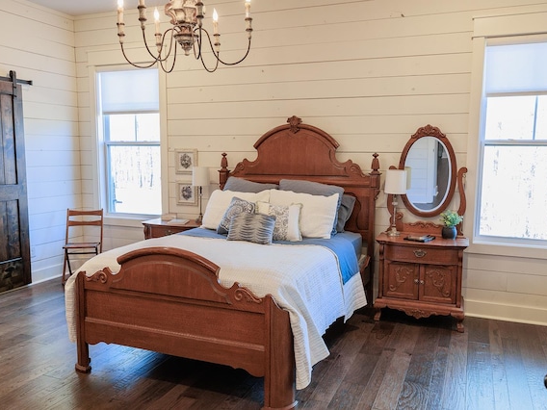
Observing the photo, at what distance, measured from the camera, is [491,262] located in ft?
13.1

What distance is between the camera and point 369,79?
422 centimetres

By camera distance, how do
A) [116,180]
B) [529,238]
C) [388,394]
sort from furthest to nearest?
[116,180] → [529,238] → [388,394]

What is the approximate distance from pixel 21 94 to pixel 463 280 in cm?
453

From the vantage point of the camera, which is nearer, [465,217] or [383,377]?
[383,377]

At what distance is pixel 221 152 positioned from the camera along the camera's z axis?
4.86 metres

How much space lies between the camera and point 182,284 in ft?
8.82

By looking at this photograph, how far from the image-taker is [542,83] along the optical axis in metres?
3.79

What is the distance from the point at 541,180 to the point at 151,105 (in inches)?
151

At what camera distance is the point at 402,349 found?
3.35 m

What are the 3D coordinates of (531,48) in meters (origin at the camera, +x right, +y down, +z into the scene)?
(2.02, -1.23, 3.78)

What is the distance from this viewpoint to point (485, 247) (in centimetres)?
399

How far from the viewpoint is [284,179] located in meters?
4.41

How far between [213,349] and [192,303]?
28cm

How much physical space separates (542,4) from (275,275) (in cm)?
300

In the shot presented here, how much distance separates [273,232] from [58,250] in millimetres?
2966

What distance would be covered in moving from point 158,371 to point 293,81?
281cm

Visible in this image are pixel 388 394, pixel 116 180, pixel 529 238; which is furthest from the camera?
pixel 116 180

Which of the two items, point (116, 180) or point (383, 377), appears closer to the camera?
point (383, 377)

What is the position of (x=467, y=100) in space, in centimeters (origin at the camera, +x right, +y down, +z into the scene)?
(159, -85, 394)

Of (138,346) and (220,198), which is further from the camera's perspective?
(220,198)

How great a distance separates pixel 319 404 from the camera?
2.61 metres

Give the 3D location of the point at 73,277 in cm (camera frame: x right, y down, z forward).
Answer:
(-126, 46, 300)
